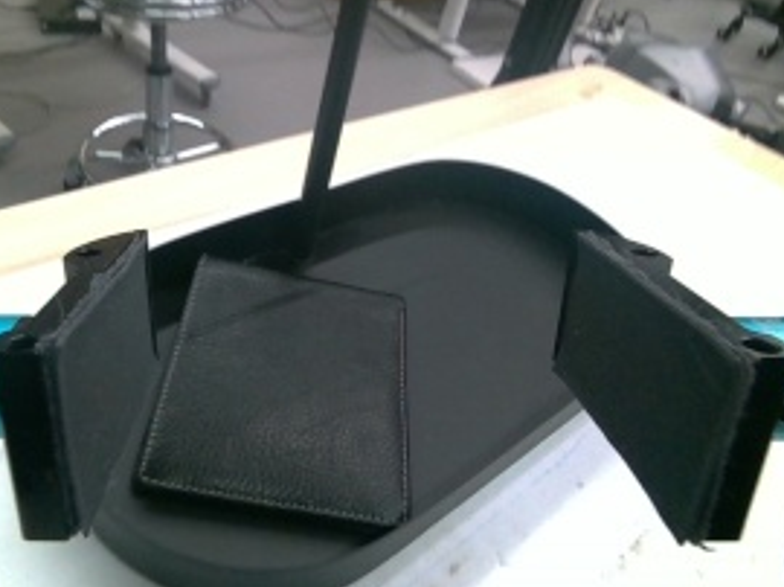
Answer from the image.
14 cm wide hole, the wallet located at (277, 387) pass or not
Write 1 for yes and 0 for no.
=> 1
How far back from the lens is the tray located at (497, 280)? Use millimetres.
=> about 340 mm
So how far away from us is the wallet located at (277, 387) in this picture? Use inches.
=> about 9.6 in
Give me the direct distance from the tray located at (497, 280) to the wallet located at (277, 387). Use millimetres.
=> about 155 mm
